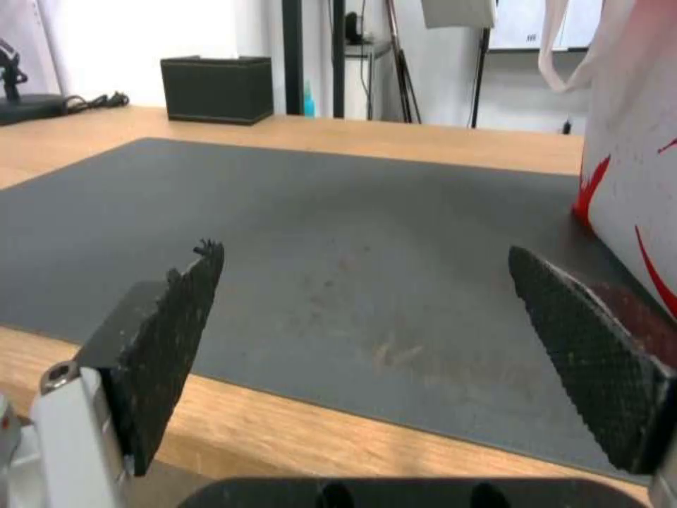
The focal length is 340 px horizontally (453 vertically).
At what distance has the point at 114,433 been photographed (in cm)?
7.3

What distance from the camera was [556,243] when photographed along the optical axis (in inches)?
12.91

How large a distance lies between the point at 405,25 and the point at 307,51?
1.680m

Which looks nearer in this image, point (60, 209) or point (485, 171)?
point (60, 209)

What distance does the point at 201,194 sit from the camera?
0.418 metres

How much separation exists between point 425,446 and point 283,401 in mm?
81

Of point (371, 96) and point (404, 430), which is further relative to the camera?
point (371, 96)

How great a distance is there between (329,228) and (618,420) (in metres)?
0.286

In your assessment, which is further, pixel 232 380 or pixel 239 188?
pixel 239 188

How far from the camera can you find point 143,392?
0.258ft

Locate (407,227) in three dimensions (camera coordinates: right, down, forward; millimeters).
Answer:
(71, -20, 354)

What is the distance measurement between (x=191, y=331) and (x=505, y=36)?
271.9 cm

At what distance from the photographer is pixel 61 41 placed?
868 millimetres

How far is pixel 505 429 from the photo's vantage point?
0.602ft

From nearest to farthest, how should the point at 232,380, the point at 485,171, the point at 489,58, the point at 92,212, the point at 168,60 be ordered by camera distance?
the point at 232,380, the point at 92,212, the point at 485,171, the point at 168,60, the point at 489,58

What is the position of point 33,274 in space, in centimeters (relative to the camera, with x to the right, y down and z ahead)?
(-26.3, 1.4, 29.2)

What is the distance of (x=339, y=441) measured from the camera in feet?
0.596

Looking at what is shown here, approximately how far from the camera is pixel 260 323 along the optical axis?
24.6 centimetres

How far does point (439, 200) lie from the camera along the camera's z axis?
407mm

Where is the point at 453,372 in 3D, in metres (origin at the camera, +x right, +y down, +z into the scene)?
(0.071, 0.056, 0.213)

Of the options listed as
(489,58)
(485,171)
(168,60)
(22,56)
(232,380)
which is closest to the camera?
(232,380)

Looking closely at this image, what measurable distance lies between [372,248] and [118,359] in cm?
26.5
